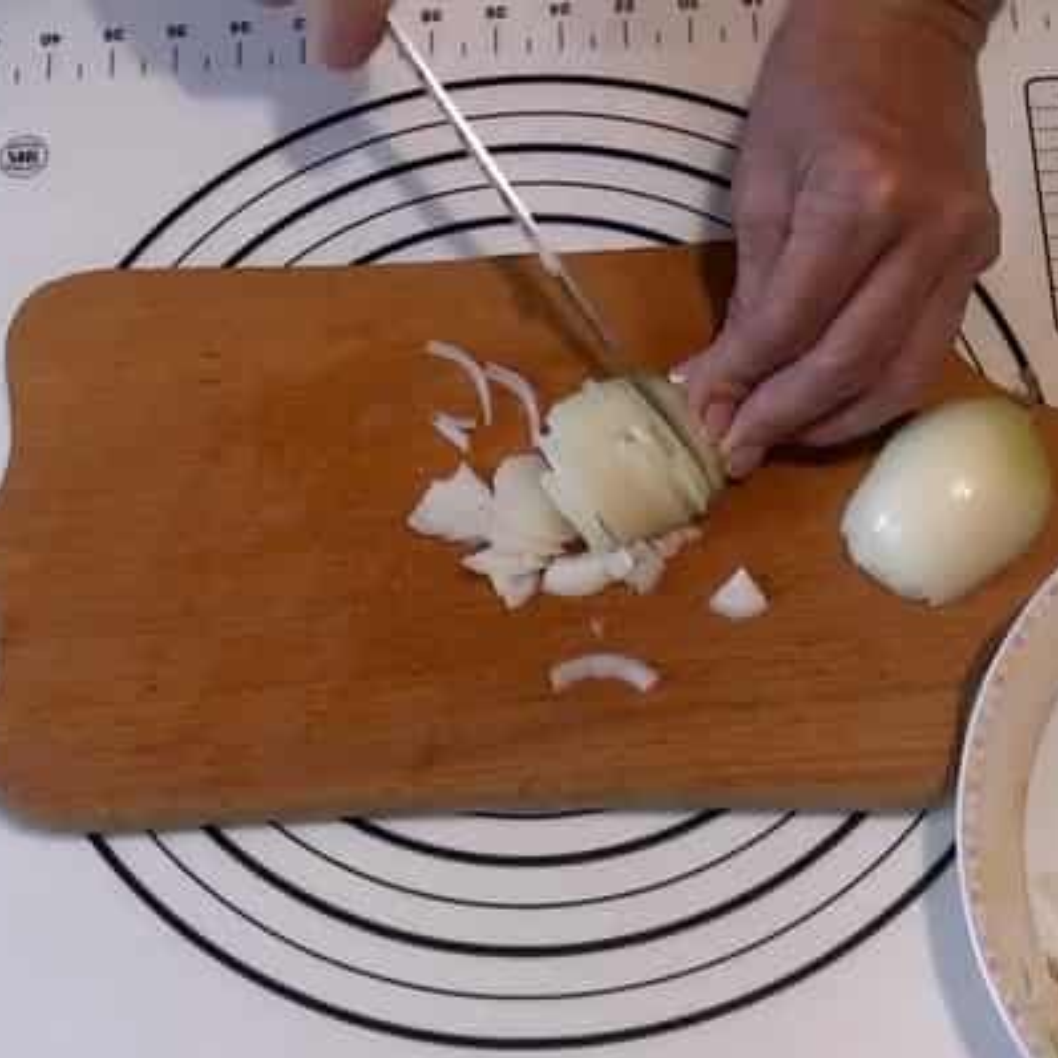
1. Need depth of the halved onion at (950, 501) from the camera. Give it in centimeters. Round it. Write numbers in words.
Seventy centimetres
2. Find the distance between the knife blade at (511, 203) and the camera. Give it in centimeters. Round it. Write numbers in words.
Seventy-three centimetres
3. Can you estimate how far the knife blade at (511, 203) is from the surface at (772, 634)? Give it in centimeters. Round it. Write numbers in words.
Fourteen centimetres
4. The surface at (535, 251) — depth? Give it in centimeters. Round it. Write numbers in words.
Seventy-five centimetres
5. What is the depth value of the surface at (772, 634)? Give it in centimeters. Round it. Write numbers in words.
Seventy centimetres
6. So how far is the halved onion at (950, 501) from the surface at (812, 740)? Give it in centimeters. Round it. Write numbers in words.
Seven centimetres
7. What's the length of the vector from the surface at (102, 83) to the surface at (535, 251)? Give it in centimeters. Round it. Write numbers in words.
Fourteen centimetres
